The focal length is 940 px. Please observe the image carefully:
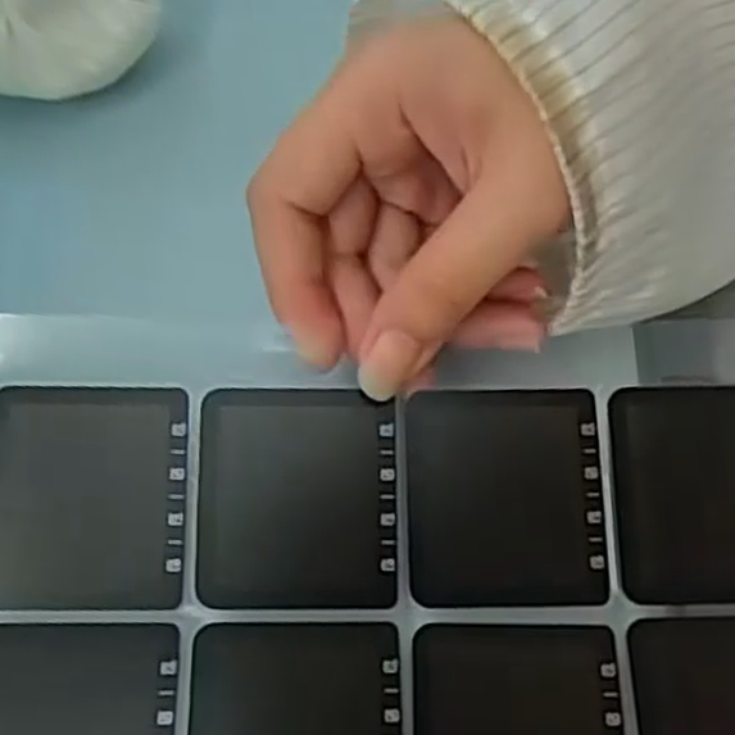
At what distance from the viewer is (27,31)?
288mm

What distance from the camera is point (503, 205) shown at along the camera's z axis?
0.22 meters

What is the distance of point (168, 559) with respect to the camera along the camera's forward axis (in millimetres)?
230

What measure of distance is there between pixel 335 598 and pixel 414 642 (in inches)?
0.87

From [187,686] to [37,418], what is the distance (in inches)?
3.04

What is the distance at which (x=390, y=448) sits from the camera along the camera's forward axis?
0.24m

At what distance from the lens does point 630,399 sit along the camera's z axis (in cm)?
24.6

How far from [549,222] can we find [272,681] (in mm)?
128

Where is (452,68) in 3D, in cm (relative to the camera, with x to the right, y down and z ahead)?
(2.0, -6.9, 22.3)

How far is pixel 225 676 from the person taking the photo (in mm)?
221

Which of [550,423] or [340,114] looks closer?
[340,114]

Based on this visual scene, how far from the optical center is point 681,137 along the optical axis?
0.23 meters

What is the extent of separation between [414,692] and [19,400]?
12.2 centimetres

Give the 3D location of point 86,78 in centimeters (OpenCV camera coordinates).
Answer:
(-8.7, -8.9, 29.9)

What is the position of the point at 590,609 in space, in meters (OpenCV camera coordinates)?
(0.055, 0.060, 0.230)

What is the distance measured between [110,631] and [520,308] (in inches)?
5.24

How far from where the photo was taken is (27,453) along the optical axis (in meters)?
0.24

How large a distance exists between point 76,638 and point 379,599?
74 millimetres

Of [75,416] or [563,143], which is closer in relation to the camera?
[563,143]

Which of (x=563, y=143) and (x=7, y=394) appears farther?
(x=7, y=394)

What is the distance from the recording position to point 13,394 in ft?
0.79
